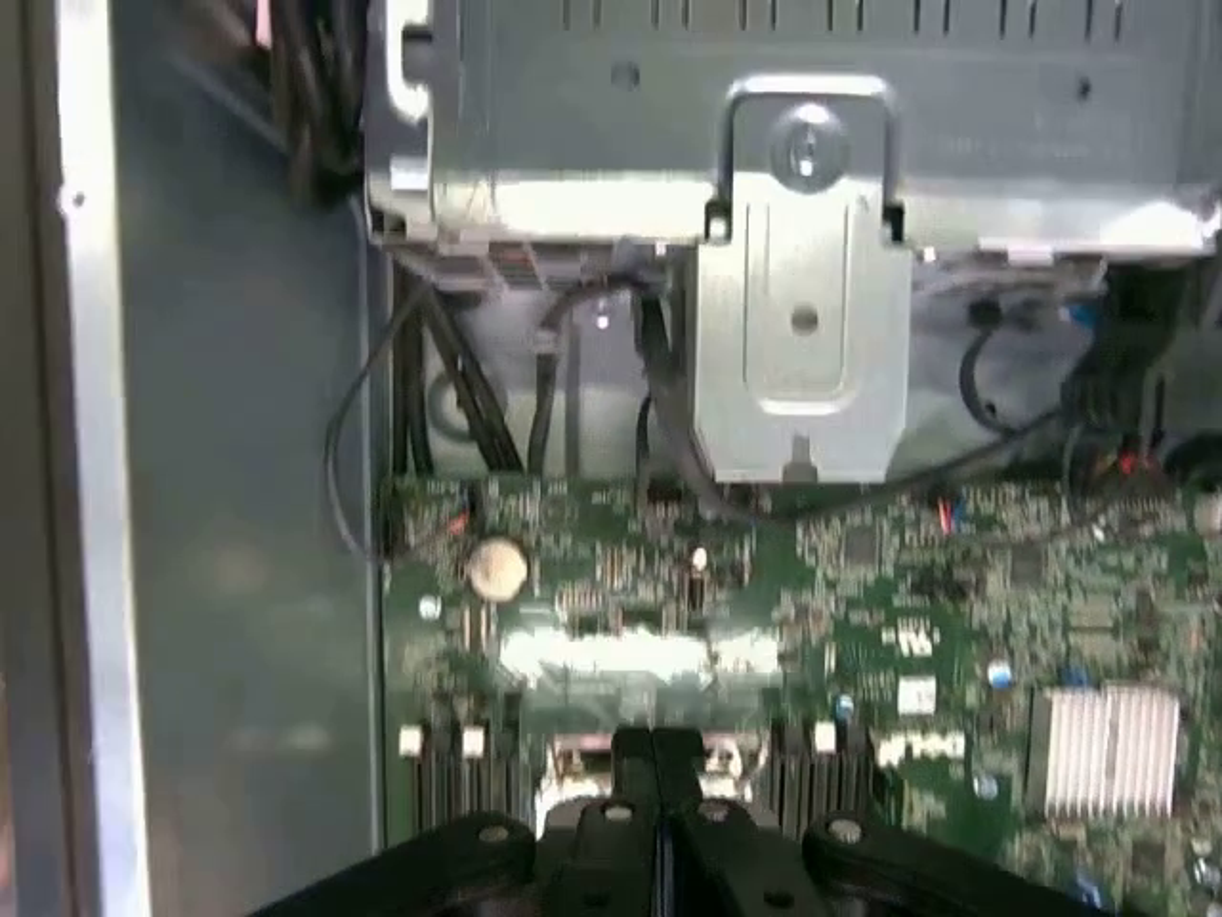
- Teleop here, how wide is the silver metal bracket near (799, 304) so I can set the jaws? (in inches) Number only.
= 1.9
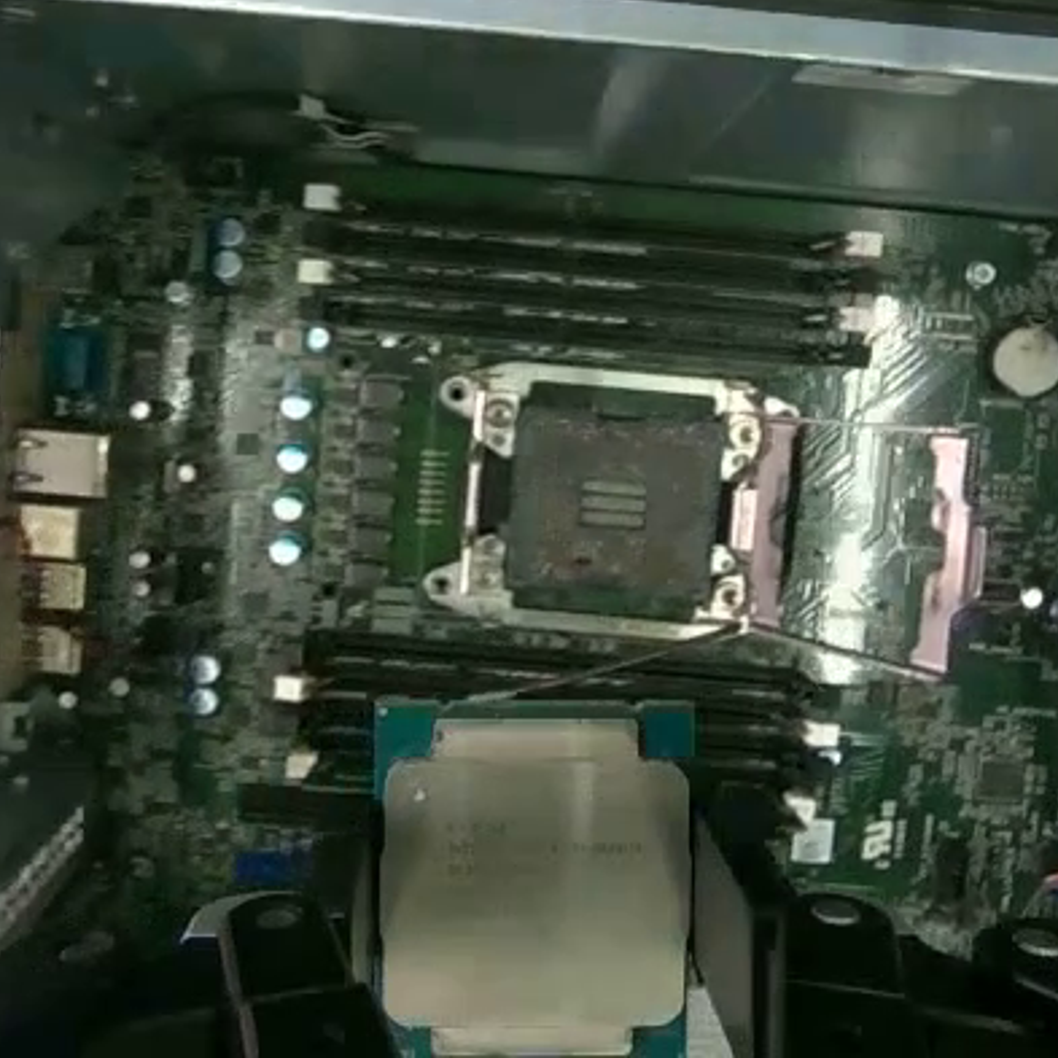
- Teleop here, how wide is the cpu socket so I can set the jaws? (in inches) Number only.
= 3.4
